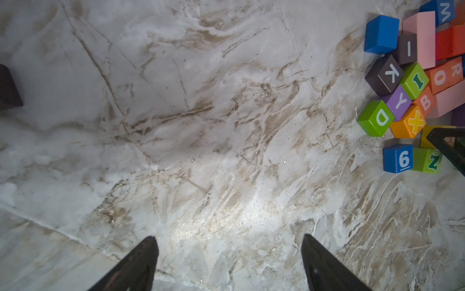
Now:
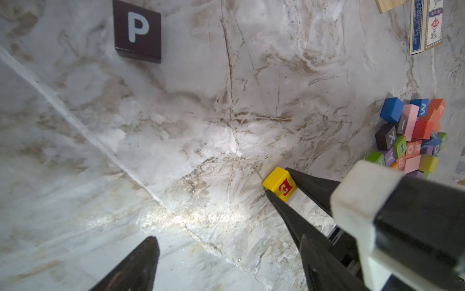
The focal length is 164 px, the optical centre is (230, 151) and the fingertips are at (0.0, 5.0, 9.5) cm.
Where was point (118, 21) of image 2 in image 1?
out of view
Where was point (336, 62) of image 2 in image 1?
[257, 11]
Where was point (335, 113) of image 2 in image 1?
[279, 75]
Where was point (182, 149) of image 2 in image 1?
[82, 182]
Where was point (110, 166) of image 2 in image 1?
[13, 219]
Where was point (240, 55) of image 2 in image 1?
[111, 60]
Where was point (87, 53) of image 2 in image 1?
out of view
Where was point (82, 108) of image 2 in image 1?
out of view
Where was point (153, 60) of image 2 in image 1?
[13, 105]
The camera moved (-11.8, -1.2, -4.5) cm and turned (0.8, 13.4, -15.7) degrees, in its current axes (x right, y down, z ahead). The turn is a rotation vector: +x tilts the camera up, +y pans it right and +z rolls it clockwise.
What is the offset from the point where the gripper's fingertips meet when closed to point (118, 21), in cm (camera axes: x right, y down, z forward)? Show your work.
Match in image 1: out of view, so can't triangulate
Depth by eye ≈ 10.9 cm
Right of the camera ≈ -7.5 cm
Down from the camera ≈ -8.1 cm
Offset = (right, down, depth) - fingertips = (-7.5, -8.1, 10.9) - (0.0, 5.0, 9.5) = (-7.5, -13.1, 1.4) cm
Is that point where the fingertips would close? no
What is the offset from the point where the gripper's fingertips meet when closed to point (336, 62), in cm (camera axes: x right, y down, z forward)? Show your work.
Match in image 1: (257, 11)
Lens distortion: small
With the camera's turn undone = (257, 11) rotated by (-0.8, -13.4, 15.7) degrees = (254, 27)
Disparity in x = 254 - 336 = -82 px
Pixels from centre = 254 - 230 = 24 px
Depth = (focal length * move right - pixels from centre * move ahead) / disparity = (164 * (-11.8) - 24 * (-4.5)) / (-82) = (-1935.2 - (-108)) / (-82) = -1827.2 / (-82) = 22.3 cm
Right of the camera ≈ 14.6 cm
Down from the camera ≈ -11.3 cm
Offset = (right, down, depth) - fingertips = (14.6, -11.3, 22.3) - (0.0, 5.0, 9.5) = (14.6, -16.3, 12.8) cm
Is that point where the fingertips would close? no
